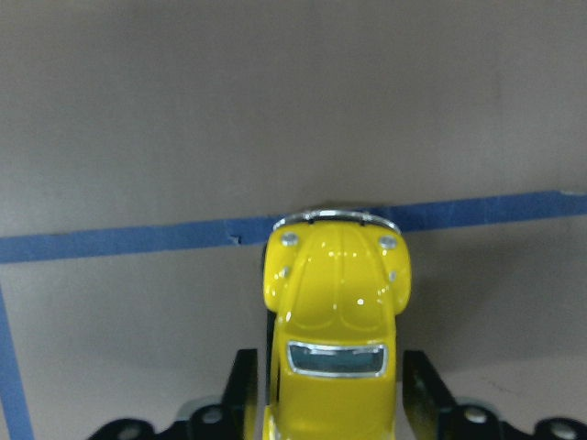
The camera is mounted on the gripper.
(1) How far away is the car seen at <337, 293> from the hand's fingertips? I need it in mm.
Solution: Around 40 millimeters
